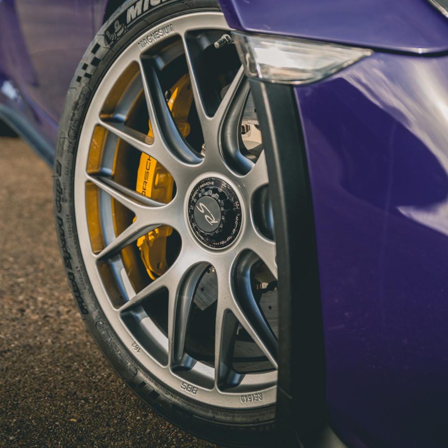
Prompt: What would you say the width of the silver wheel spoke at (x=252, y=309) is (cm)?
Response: Close to 3.3 centimeters.

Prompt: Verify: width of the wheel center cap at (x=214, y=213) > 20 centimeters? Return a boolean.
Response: false

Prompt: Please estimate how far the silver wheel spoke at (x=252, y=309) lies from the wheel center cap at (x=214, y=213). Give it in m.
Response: Best guess: 0.143 meters.

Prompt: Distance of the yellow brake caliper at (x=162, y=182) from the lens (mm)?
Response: Approximately 1429 millimeters.

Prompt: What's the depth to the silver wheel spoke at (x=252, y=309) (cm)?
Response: Approximately 127.6 centimeters.

